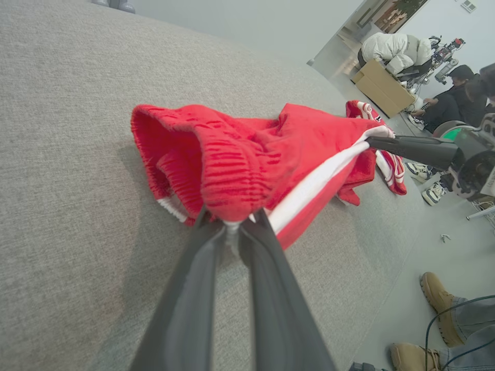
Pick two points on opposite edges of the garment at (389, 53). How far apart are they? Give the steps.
Real span: about 72.3 cm
Edge pixels: (361, 52), (432, 56)
Span in pixels = sqrt((432 - 361)^2 + (56 - 52)^2) = 71 px
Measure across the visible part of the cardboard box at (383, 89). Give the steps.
Real span: about 57.6 cm
Edge pixels: (361, 68), (403, 108)
Span in pixels = sqrt((403 - 361)^2 + (108 - 68)^2) = 58 px
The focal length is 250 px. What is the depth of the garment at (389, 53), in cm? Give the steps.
Depth = focal length * real span / span in pixels = 250 * 72.3 / 71 = 254.6 cm
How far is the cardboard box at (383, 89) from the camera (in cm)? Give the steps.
Depth = focal length * real span / span in pixels = 250 * 57.6 / 58 = 248.3 cm
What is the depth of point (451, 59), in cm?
289.9
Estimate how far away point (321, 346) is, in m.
0.052
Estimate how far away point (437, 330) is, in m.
0.869
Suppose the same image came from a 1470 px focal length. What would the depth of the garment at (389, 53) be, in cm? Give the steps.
Depth = focal length * real span / span in pixels = 1470 * 72.3 / 71 = 1496.9 cm
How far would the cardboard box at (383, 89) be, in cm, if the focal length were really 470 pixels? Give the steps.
Depth = focal length * real span / span in pixels = 470 * 57.6 / 58 = 466.8 cm
